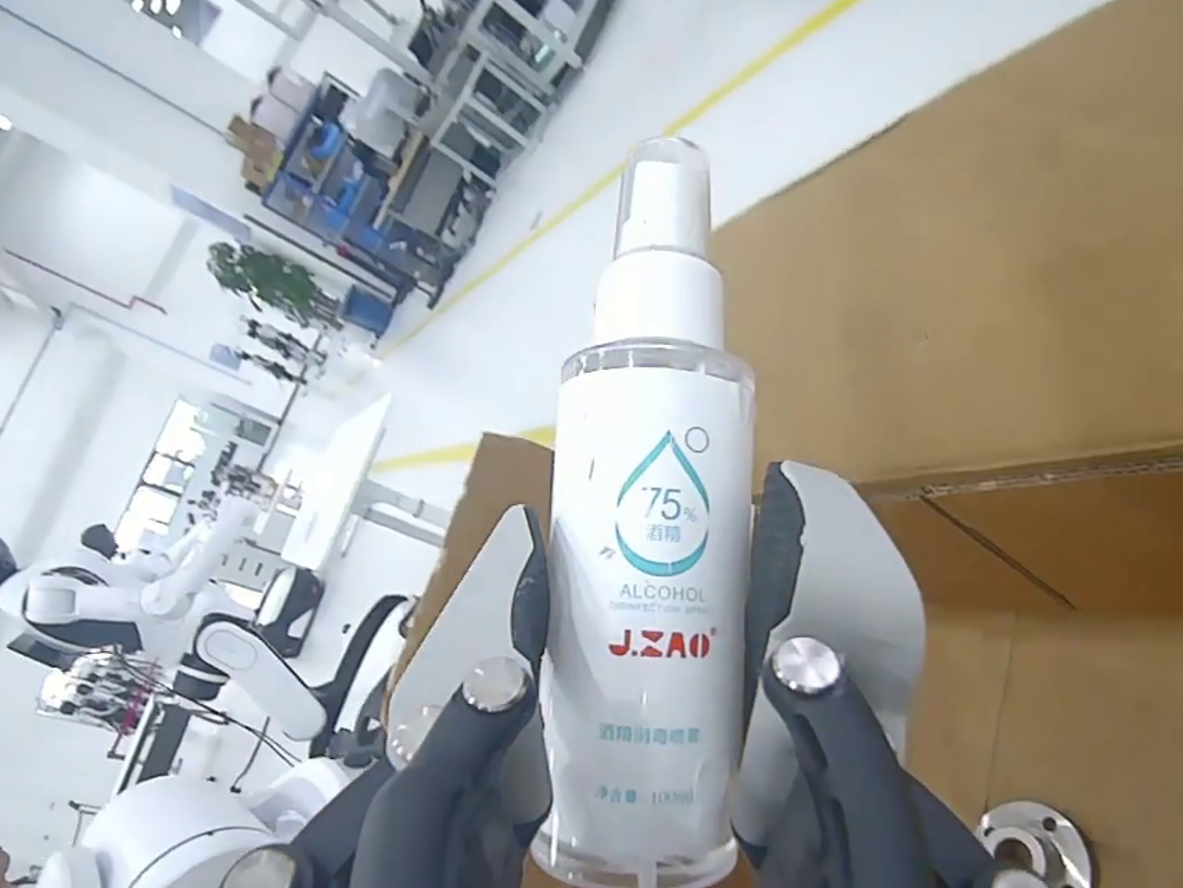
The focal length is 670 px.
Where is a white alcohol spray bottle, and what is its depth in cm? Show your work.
Location: (648, 556)
Edge pixels: (554, 511), (749, 521)
Size in the image = sqrt((749 - 554)^2 + (521 - 511)^2) = 195 px
Physical size: about 3.4 cm
Distance = focal length * physical size / size in the image = 670 * 3.4 / 195 = 11.7 cm
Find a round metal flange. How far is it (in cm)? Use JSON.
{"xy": [1031, 836], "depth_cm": 30.7}
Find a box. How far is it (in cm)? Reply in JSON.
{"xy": [1147, 297], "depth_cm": 17.0}
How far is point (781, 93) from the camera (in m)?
2.084
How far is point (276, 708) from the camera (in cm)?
211.3
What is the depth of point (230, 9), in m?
4.838
